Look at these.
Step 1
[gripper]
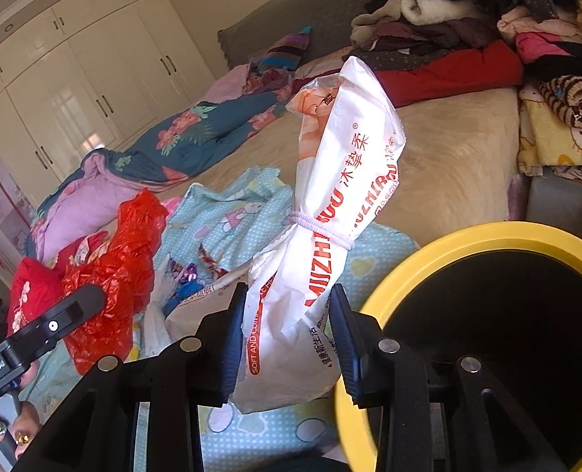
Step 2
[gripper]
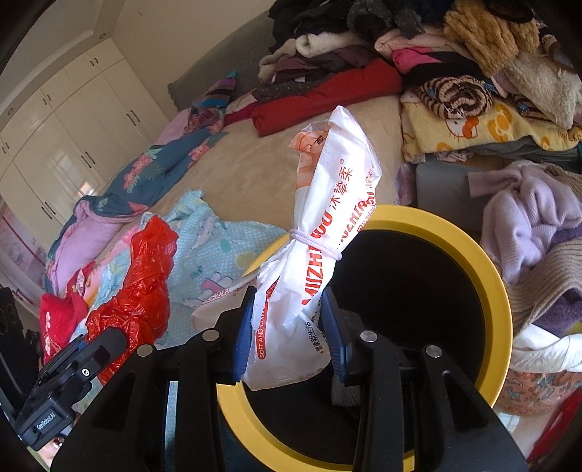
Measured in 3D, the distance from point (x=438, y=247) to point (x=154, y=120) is 3301 mm.
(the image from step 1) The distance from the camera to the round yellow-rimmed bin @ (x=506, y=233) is 210 mm.
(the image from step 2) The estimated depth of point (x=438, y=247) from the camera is 182 mm.
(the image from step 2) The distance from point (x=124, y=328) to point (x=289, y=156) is 462 mm.
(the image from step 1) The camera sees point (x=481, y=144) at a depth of 395 mm.
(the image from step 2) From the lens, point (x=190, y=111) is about 1256 mm away.
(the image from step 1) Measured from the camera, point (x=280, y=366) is 106 mm away.
